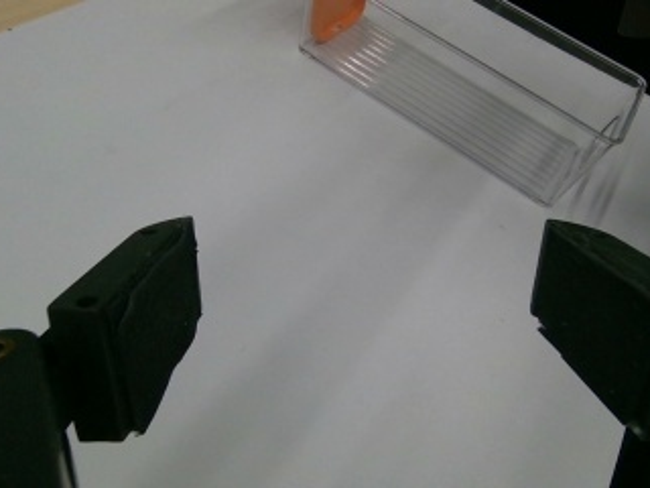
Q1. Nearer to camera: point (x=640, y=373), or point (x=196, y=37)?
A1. Point (x=640, y=373)

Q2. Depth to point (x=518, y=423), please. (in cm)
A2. ~24.4 centimetres

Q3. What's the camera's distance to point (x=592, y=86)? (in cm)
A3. ~44.3 centimetres

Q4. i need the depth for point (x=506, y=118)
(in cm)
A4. ~38.6 centimetres

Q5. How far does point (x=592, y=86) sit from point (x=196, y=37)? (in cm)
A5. ~39.1 centimetres

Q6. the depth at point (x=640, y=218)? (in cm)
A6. ~35.3 centimetres

